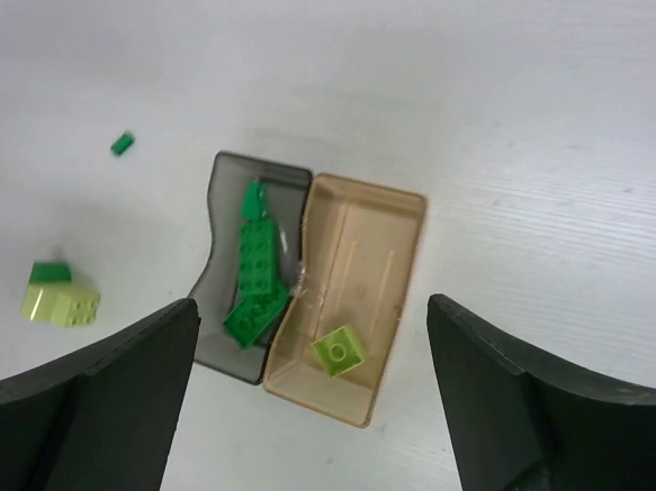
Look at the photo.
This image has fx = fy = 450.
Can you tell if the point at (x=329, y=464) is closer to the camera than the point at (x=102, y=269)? yes
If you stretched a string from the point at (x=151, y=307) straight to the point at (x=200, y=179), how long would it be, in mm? 131
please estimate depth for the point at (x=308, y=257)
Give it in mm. 373
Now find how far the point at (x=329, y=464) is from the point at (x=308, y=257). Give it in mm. 172
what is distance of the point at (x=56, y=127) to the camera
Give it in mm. 464
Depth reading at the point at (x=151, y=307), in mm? 422
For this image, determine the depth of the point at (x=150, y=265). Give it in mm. 424
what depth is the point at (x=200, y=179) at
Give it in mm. 410
